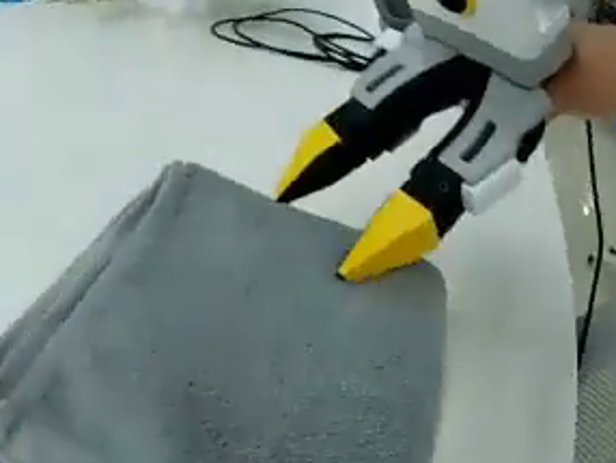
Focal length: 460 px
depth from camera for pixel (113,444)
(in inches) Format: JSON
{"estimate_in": 5.3}

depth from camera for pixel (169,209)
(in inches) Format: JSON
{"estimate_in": 8.8}

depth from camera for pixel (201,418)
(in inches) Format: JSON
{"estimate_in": 6.0}

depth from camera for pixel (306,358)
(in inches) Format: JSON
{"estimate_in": 7.3}

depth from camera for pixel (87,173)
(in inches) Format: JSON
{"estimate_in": 11.1}

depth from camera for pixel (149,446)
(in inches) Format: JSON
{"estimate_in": 5.5}

